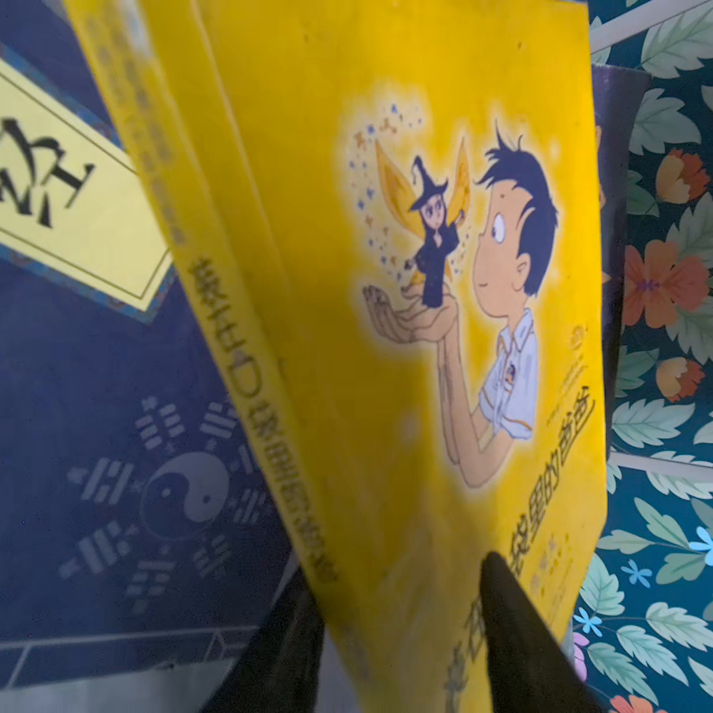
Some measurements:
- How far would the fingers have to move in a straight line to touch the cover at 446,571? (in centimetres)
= 1.3
